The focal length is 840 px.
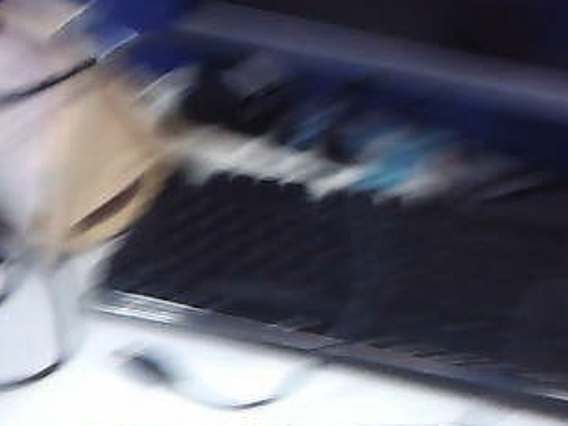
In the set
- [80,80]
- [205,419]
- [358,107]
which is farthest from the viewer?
[358,107]

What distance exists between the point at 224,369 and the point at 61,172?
166 mm

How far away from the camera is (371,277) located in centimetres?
48.8

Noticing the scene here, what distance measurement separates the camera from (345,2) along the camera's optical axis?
0.494 m

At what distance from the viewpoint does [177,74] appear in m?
0.630

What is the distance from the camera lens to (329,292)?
48.0cm

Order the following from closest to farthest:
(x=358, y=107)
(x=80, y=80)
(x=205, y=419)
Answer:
(x=205, y=419) → (x=80, y=80) → (x=358, y=107)

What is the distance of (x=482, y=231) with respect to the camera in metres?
0.511

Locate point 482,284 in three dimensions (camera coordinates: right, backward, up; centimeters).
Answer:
(11.2, -48.0, -4.1)

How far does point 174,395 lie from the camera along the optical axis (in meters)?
0.469

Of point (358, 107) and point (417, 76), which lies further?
point (358, 107)

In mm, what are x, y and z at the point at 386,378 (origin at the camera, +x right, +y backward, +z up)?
(57, -476, -94)

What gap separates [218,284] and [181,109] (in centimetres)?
18.9

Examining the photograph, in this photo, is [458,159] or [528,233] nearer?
[528,233]

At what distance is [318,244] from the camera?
0.511m

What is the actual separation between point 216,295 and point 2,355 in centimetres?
13.5

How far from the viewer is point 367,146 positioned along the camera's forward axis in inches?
23.38

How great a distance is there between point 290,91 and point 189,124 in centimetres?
8.7

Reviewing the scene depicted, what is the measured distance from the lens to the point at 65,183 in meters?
0.535

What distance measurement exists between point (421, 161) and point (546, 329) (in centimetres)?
16.1

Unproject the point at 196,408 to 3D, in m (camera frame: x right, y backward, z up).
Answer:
(-0.048, -0.461, -0.108)

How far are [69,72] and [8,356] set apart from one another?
0.177m

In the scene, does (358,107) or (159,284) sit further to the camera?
(358,107)
